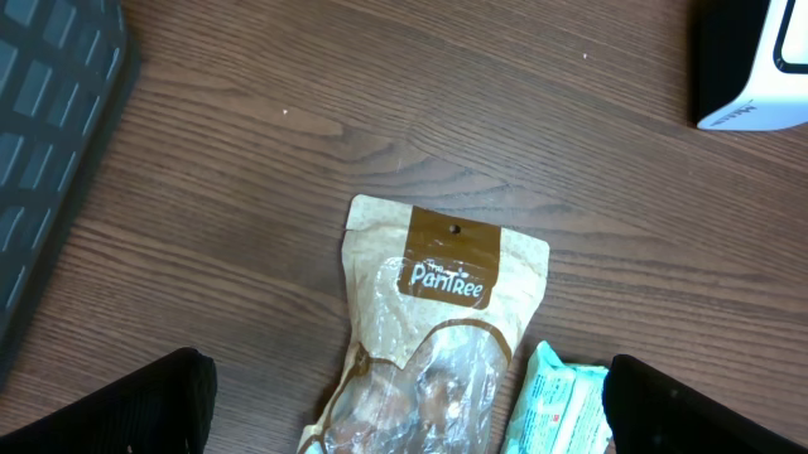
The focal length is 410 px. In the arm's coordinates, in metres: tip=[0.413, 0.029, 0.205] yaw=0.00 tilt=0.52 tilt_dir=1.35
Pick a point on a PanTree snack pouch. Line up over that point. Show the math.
PanTree snack pouch: pixel (447, 273)
Spot straight below the gripper: (370, 291)
Gap right in the image ≈ 0.053 m
Gap up in the image ≈ 0.013 m
Image right, in the arm's axes = (cos(yaw), sin(yaw)) = (cos(0.00), sin(0.00)) = (1.000, 0.000)
Image up, in the arm's axes = (-sin(yaw), cos(yaw)) = (0.000, 1.000)
Move = gap right * image right + gap up * image up = 0.053 * (1.000, 0.000) + 0.013 * (0.000, 1.000) = (0.053, 0.013) m
Goal = tip + move = (0.413, 0.029) + (0.053, 0.013) = (0.466, 0.042) m
Length of the move = sqrt(0.053^2 + 0.013^2) = 0.055 m
Lined up before moving (within 0.02 m)? 0.055 >= 0.02, so no
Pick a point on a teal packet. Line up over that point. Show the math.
Teal packet: pixel (559, 426)
Spot straight below the gripper: (370, 291)
Gap right in the image ≈ 0.135 m
Gap up in the image ≈ -0.097 m
Image right, in the arm's axes = (cos(yaw), sin(yaw)) = (cos(0.00), sin(0.00)) = (1.000, 0.000)
Image up, in the arm's axes = (-sin(yaw), cos(yaw)) = (0.000, 1.000)
Move = gap right * image right + gap up * image up = 0.135 * (1.000, 0.000) + (-0.097) * (0.000, 1.000) = (0.135, -0.097) m
Goal = tip + move = (0.413, 0.029) + (0.135, -0.097) = (0.548, -0.068) m
Length of the move = sqrt(0.135^2 + (-0.097)^2) = 0.166 m
Lined up before moving (within 0.02 m)? 0.166 >= 0.02, so no
